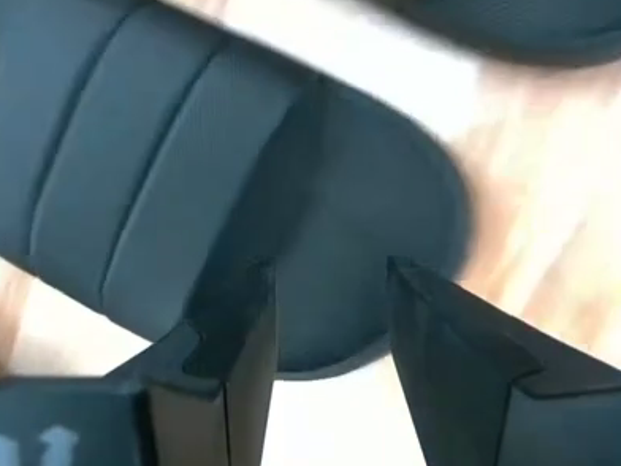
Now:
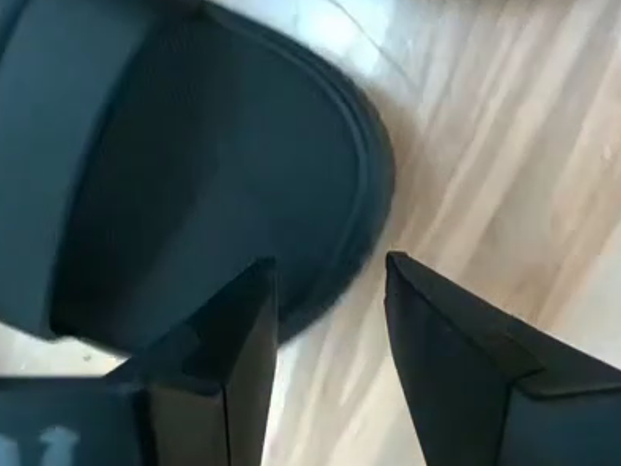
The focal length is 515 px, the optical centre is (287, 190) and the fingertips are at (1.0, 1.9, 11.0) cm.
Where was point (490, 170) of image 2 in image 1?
[553, 222]
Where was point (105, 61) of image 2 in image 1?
[257, 122]
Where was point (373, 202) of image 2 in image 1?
[450, 244]
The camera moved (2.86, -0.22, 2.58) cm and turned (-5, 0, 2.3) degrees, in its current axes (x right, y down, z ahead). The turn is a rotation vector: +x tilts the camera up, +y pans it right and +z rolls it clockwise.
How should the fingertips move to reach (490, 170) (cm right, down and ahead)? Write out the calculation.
Match in image 1: (553, 222)
Lens distortion: small
Corrected for the turn = (553, 222) rotated by (5, 0, -2.3) degrees = (553, 166)
Disparity in x = 553 - 490 = 63 px
Pixels from centre = 553 - 287 = 266 px
Depth = (focal length * move right - pixels from centre * move ahead) / disparity = (515 * 2.86 - 266 * 2.58) / 63 = (1472.9 - 686.28) / 63 = 786.62 / 63 = 12.5 cm
Right of the camera = (x - centre x) * depth / focal length = (490 - 287) * 12.5 / 515 = 4.9 cm
Down from the camera = (y - centre y) * depth / focal length = (170 - 190) * 12.5 / 515 = -0.5 cm
From the fingertips = (right, down, depth) - fingertips = (4.9, -0.5, 12.5) - (1.0, 1.9, 11.0) = (3.9, -2.4, 1.5) cm
Between the fingers? no
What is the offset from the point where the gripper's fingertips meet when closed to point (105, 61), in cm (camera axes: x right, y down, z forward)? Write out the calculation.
Match in image 1: (257, 122)
Lens distortion: small
Corrected for the turn = (257, 122) rotated by (5, 0, -2.3) degrees = (253, 77)
Disparity in x = 253 - 105 = 148 px
Pixels from centre = 253 - 287 = -34 px
Depth = (focal length * move right - pixels from centre * move ahead) / disparity = (515 * 2.86 - (-34) * 2.58) / 148 = (1472.9 - (-87.72)) / 148 = 1560.62 / 148 = 10.5 cm
Right of the camera = (x - centre x) * depth / focal length = (105 - 287) * 10.5 / 515 = -3.7 cm
Down from the camera = (y - centre y) * depth / focal length = (61 - 190) * 10.5 / 515 = -2.6 cm
From the fingertips = (right, down, depth) - fingertips = (-3.7, -2.6, 10.5) - (1.0, 1.9, 11.0) = (-4.7, -4.5, -0.5) cm
Between the fingers? no
